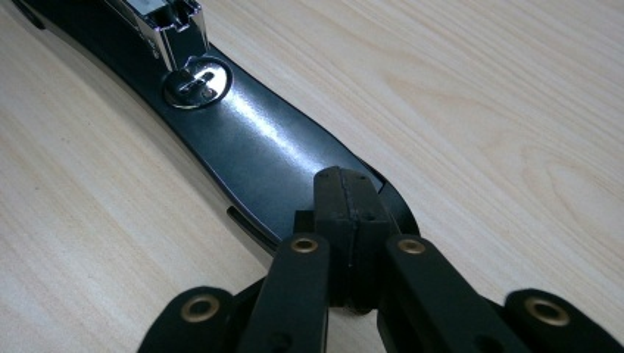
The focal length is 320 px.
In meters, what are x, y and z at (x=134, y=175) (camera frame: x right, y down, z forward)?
(-0.070, -0.001, 0.126)

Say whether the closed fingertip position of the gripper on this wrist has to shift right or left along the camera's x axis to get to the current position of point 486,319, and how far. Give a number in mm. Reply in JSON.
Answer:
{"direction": "right", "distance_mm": 19}

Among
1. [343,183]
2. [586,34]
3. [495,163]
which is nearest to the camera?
[343,183]

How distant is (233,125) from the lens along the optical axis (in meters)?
0.123

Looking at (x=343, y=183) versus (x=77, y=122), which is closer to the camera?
(x=343, y=183)

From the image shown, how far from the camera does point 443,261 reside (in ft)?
0.222

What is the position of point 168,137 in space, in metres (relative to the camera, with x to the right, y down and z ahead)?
(-0.060, -0.017, 0.134)

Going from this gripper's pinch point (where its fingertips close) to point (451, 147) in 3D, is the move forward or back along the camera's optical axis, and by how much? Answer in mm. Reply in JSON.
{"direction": "forward", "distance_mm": 36}

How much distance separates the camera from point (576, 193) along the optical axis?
0.146 metres

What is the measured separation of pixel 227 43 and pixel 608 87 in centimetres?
21.0

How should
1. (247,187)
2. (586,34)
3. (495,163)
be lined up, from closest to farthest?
(247,187), (495,163), (586,34)

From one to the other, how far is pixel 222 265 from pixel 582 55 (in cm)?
22.9

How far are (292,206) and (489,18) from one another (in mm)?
175

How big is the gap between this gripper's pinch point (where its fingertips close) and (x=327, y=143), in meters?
0.025

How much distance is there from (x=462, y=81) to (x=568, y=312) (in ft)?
0.452

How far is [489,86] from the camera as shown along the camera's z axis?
16.8 cm

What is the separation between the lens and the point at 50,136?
12.9cm

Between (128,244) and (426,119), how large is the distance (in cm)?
13.8

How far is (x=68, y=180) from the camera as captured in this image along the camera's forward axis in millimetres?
123

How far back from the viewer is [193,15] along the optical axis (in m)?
0.104

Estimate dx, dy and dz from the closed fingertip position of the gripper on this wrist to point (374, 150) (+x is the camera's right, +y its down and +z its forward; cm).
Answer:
(2.0, -2.0, 3.1)

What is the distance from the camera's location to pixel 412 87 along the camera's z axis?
0.530 feet

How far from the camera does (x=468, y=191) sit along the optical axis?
0.459 ft

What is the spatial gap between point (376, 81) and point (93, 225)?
138mm

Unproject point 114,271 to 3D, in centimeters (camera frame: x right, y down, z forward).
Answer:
(-6.9, 3.3, 11.1)

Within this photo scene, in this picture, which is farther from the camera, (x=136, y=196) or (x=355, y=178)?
(x=136, y=196)

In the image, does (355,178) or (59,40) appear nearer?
(355,178)
